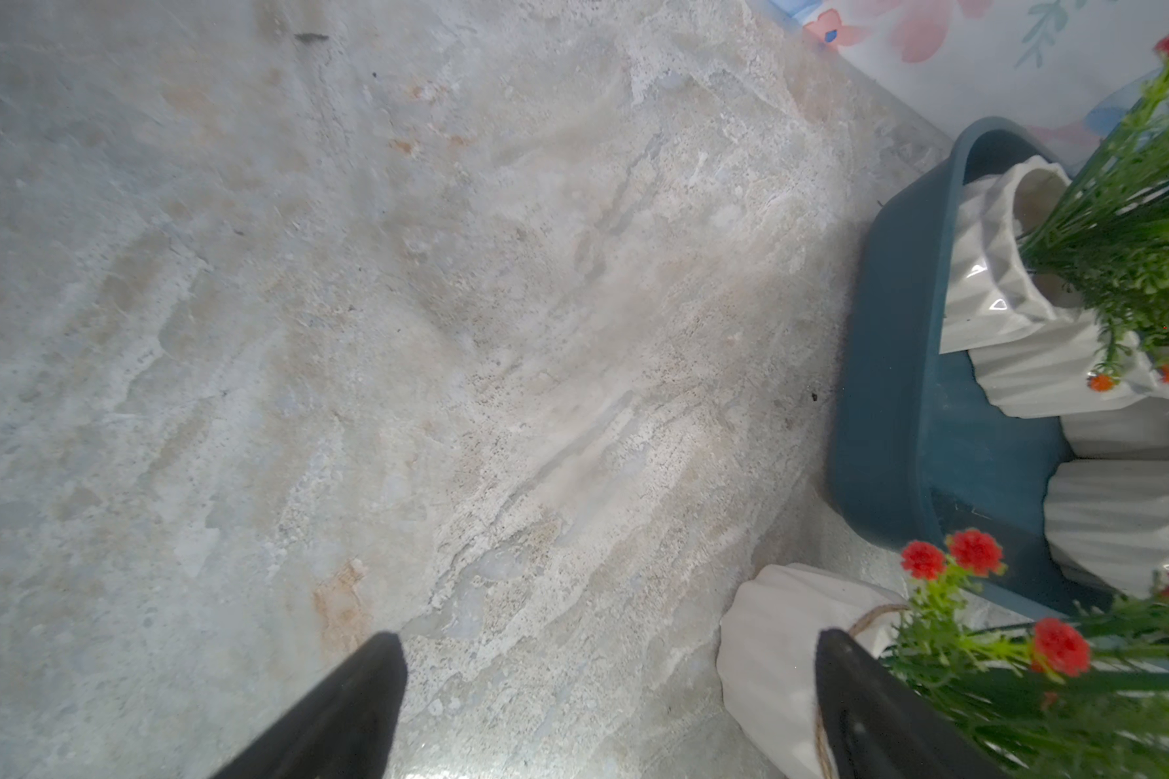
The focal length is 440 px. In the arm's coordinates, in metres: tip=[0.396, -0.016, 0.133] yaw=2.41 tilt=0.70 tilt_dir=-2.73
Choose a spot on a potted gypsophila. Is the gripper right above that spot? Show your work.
Potted gypsophila: at (1052, 691)
Going straight down, the gripper lands at: (525, 555)
Offset right in the image ≈ 0.132 m
Offset up in the image ≈ -0.023 m
Image right, in the arm's axes = (cos(yaw), sin(yaw)) = (cos(2.41), sin(2.41)) = (-0.744, 0.668)
Image up, in the arm's axes = (-sin(yaw), cos(yaw)) = (-0.668, -0.744)
Move = offset right × image right + offset up × image up = 0.132 × (-0.744, 0.668) + (-0.023) × (-0.668, -0.744) = (-0.083, 0.105) m
New position = tip + move = (0.396, -0.016) + (-0.083, 0.105) = (0.313, 0.089) m
Distance to move = √((-0.083)² + 0.105²) = 0.134 m
Lined up (within 0.02 m)? 0.134 ≥ 0.02, so no
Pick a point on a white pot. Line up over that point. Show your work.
White pot: at (995, 304)
Going straight down, the gripper lands at: (525, 555)
Offset right in the image ≈ 0.239 m
Offset up in the image ≈ 0.121 m
Image right, in the arm's axes = (cos(yaw), sin(yaw)) = (cos(2.41), sin(2.41)) = (-0.744, 0.668)
Image up, in the arm's axes = (-sin(yaw), cos(yaw)) = (-0.668, -0.744)
Move = offset right × image right + offset up × image up = 0.239 × (-0.744, 0.668) + 0.121 × (-0.668, -0.744) = (-0.259, 0.070) m
New position = tip + move = (0.396, -0.016) + (-0.259, 0.070) = (0.137, 0.054) m
Distance to move = √((-0.259)² + 0.070²) = 0.268 m
Lined up before moving (within 0.02 m)? 0.268 ≥ 0.02, so no
